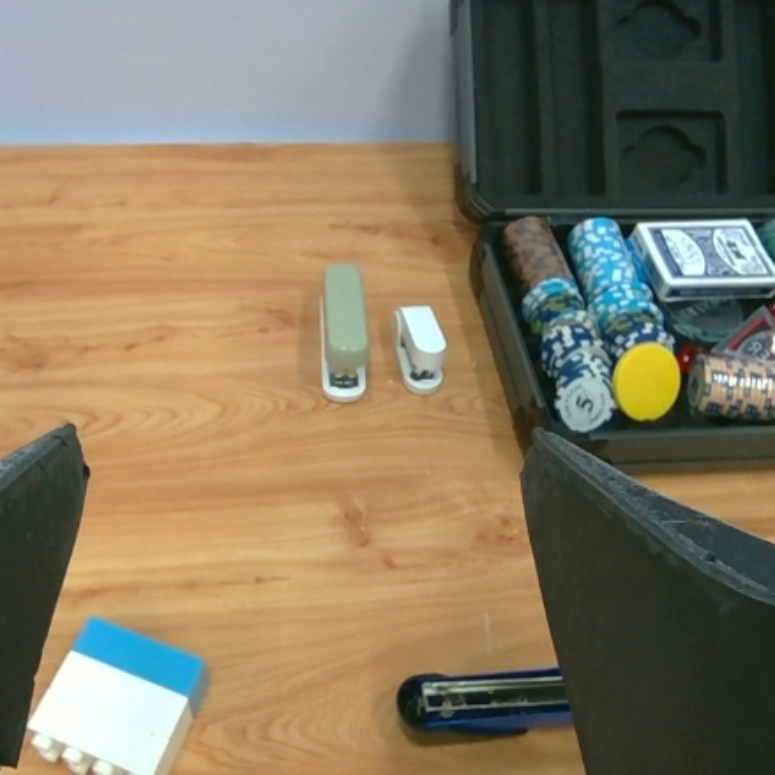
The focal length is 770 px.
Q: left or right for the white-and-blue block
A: Left
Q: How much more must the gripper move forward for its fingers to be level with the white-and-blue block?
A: About 0.018m
